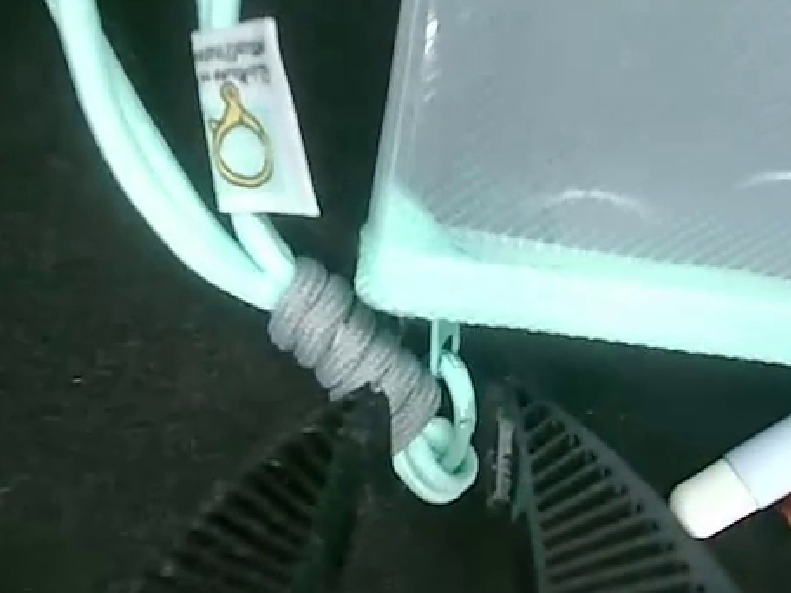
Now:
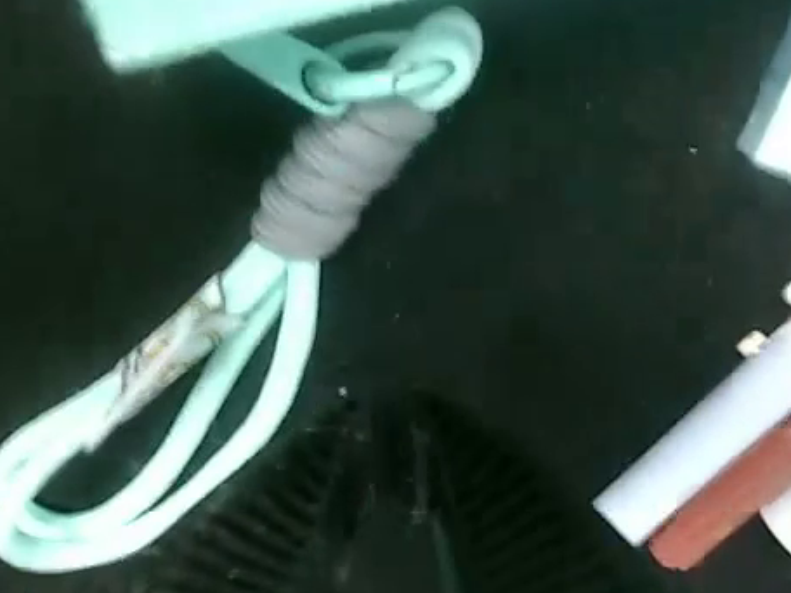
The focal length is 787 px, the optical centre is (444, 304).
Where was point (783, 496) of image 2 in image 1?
out of view
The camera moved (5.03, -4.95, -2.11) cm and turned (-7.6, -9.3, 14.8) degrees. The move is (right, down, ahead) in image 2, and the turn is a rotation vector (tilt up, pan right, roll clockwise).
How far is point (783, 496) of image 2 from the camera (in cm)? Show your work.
Match in image 1: out of view, so can't triangulate
Depth ≈ 15.1 cm
